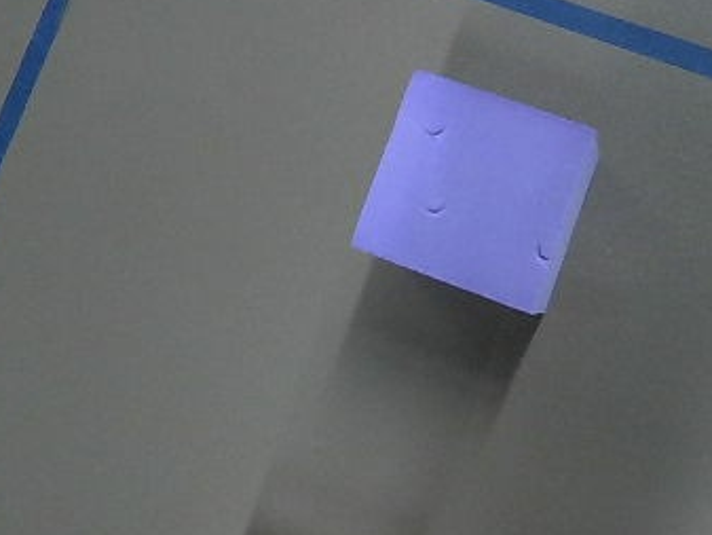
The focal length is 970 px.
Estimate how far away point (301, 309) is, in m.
0.368
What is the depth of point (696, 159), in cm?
35.0
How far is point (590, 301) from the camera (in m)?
0.351
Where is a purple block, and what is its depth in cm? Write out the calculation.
Position in the image: (480, 182)
Edge pixels: (383, 158), (574, 225)
Span in pixels = √((574 - 383)² + (225 - 158)²) = 202 px
Physical span ≈ 6.3 cm
Depth = focal length · physical span / span in pixels = 970 · 6.3 / 202 = 30.3 cm
